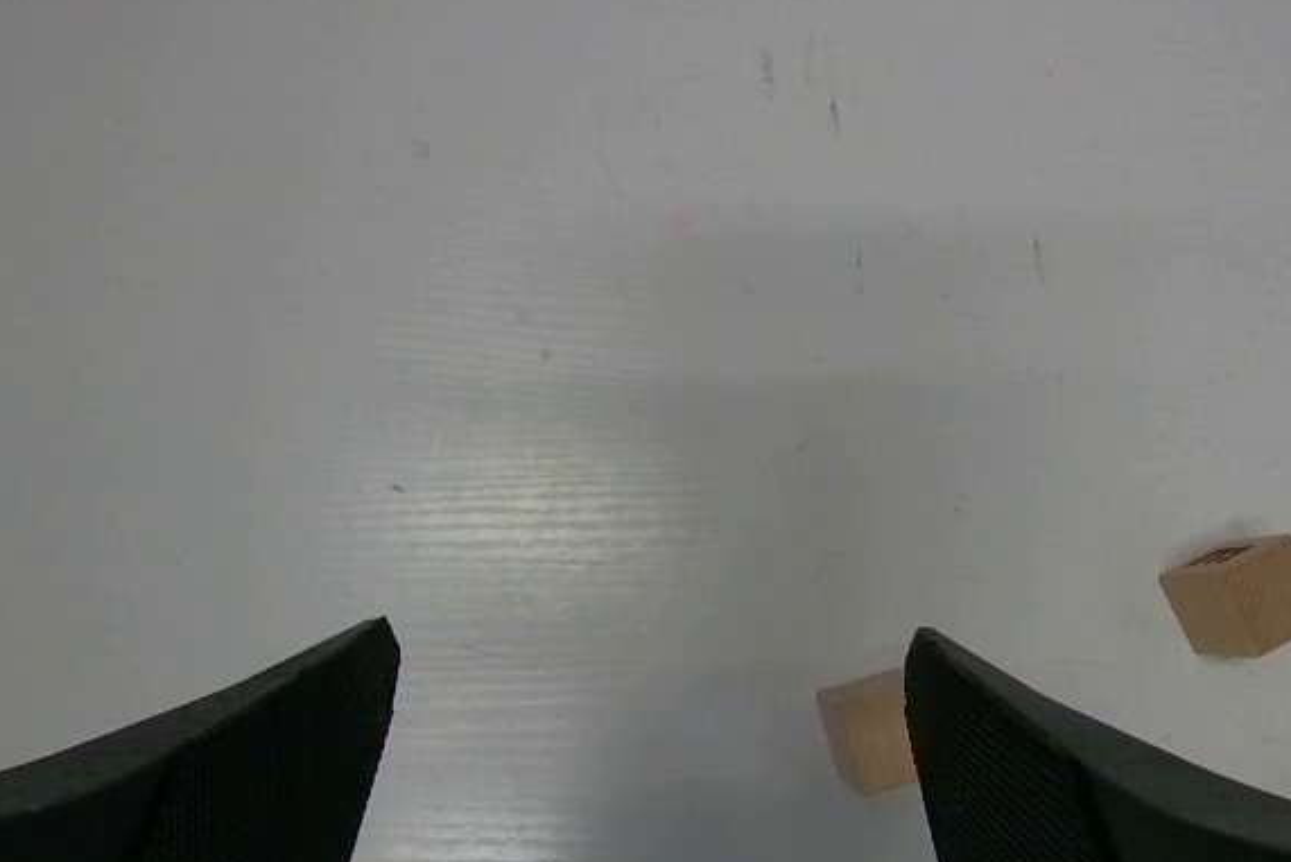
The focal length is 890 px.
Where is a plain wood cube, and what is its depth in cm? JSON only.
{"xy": [1242, 598], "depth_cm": 27.1}
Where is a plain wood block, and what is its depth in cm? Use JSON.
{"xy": [867, 727], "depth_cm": 26.2}
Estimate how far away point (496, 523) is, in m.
0.288
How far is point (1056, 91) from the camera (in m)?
0.315
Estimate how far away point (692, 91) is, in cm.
30.6
